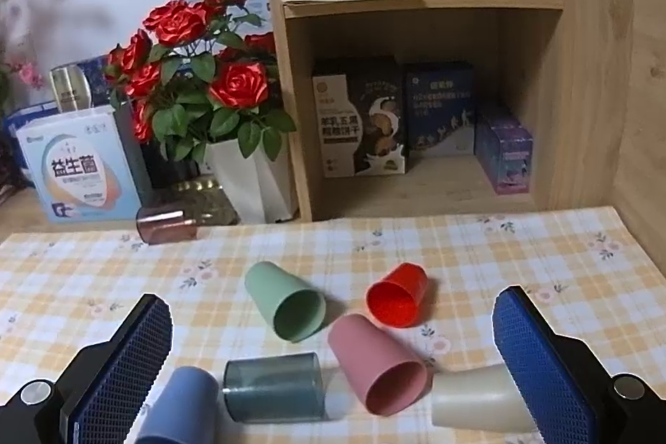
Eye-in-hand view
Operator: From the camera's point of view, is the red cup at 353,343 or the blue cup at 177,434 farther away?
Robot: The red cup is the farther one.
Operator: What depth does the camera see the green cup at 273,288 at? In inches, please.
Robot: 19.8 inches, roughly.
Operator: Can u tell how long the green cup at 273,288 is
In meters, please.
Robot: 0.113 meters end to end.
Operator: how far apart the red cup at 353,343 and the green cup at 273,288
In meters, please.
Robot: Around 0.125 meters.
